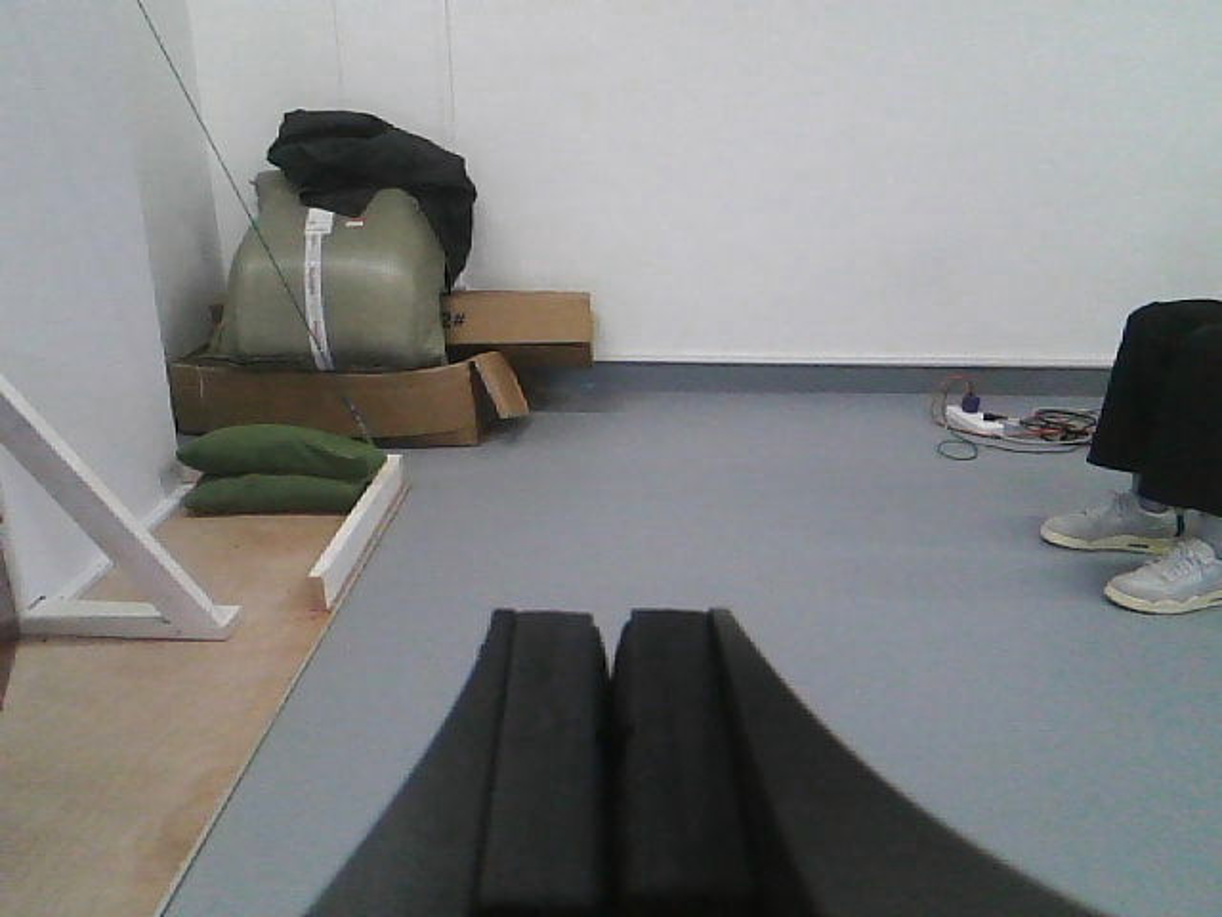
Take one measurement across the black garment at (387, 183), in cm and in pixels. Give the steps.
Physical size ~ 61.3 cm
Edge pixels: (283, 123), (471, 232)
Size in pixels = sqrt((471 - 283)**2 + (232 - 123)**2) = 217 px
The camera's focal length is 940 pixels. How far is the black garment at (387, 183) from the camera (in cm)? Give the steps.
Depth = focal length * physical size / size in pixels = 940 * 61.3 / 217 = 265.5 cm
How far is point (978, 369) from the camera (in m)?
3.14
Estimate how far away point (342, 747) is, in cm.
149.1
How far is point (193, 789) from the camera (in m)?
1.39
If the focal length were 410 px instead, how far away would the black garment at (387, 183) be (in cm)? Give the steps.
Depth = focal length * physical size / size in pixels = 410 * 61.3 / 217 = 115.8 cm
